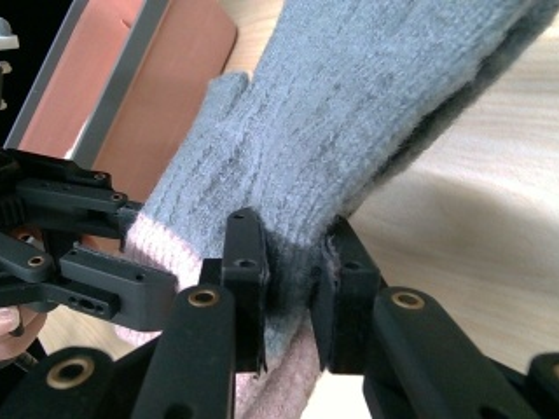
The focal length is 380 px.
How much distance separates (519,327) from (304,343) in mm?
107

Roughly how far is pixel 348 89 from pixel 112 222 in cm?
12.1

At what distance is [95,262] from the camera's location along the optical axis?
4.98 inches

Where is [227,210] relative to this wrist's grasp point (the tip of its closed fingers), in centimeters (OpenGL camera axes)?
(-1.4, 0.6, -0.1)

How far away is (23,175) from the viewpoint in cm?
16.5

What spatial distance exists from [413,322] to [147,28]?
0.276 meters

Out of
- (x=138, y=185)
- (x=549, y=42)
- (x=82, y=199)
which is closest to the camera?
(x=82, y=199)

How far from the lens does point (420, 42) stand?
0.082 m

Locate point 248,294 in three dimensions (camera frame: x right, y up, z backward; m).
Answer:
(-0.006, -0.016, -0.071)

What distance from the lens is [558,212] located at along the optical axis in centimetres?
16.1

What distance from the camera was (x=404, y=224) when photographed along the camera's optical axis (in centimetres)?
19.5

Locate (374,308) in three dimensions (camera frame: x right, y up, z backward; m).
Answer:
(0.017, -0.018, -0.069)

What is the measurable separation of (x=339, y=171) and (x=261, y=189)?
0.024 metres

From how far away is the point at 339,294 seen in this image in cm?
7.3

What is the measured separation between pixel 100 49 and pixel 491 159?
406 mm

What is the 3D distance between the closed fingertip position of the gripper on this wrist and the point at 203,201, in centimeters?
2.7

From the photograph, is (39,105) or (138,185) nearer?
(138,185)

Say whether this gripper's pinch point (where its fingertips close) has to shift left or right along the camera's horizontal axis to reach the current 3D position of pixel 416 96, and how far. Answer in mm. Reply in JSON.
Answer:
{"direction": "right", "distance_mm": 29}

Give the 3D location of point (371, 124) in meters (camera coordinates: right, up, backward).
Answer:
(0.020, 0.019, -0.085)

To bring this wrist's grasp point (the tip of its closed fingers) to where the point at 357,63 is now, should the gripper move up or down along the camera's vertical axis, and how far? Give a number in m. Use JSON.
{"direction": "up", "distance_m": 0.041}

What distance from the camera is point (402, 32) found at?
0.086 meters

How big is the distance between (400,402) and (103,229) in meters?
0.141

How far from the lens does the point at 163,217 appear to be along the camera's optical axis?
0.133 metres

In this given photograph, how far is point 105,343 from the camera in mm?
312

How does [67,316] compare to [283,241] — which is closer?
[283,241]

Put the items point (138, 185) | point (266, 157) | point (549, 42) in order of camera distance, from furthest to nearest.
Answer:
point (138, 185) > point (549, 42) > point (266, 157)

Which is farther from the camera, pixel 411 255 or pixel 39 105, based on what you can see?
pixel 39 105
